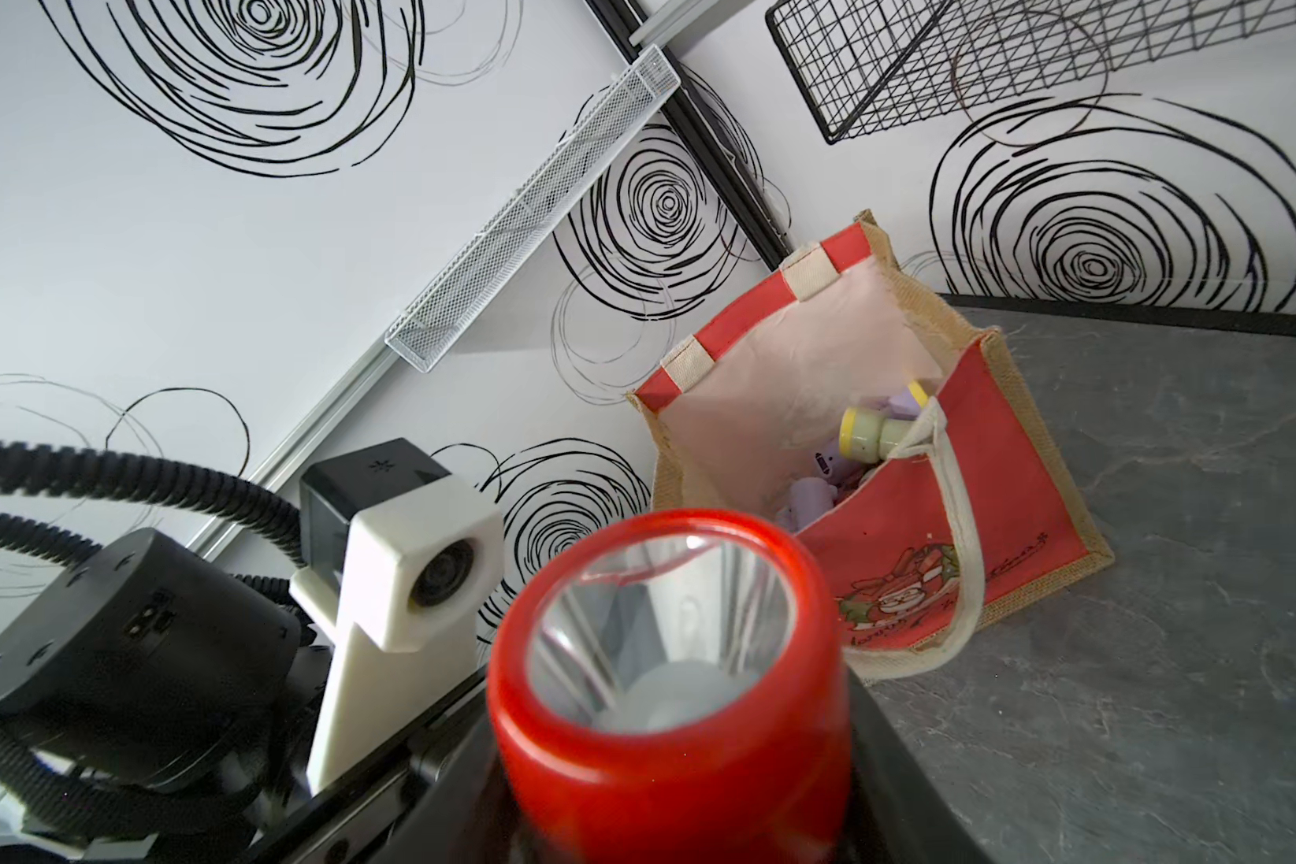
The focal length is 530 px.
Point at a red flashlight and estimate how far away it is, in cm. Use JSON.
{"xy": [644, 602], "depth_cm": 8.6}
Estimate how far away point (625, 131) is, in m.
0.679
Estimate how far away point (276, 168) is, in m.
0.569
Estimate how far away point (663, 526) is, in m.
0.088
